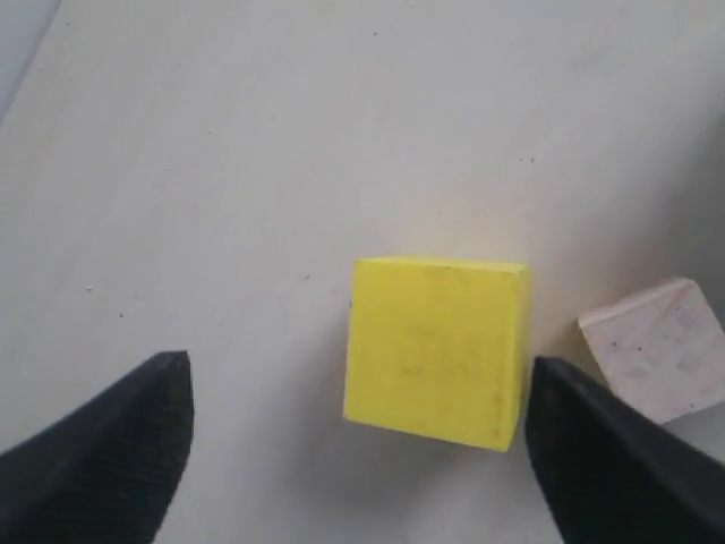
In the pointing direction, the distance still to close between the jaws and the yellow cube at [438, 325] is 66 millimeters.
The small cube at [655, 342] lies at roughly 188 millimeters from the camera.
In the photo, the yellow cube at [438, 325] is found to the right of the gripper.
